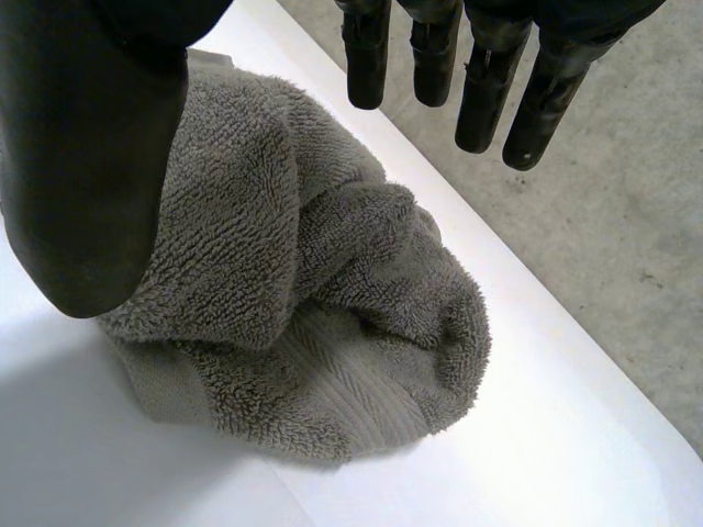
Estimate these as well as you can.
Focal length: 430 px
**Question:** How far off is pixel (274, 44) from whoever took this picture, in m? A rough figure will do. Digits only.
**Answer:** 0.58

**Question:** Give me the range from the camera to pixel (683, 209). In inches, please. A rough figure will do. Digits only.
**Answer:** 21

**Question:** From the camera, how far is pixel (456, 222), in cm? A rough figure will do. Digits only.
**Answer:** 57

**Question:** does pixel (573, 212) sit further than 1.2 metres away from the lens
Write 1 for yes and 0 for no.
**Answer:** 0

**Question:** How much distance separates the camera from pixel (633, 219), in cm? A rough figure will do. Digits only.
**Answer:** 56

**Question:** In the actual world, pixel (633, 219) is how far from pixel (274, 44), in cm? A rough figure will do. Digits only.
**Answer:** 53

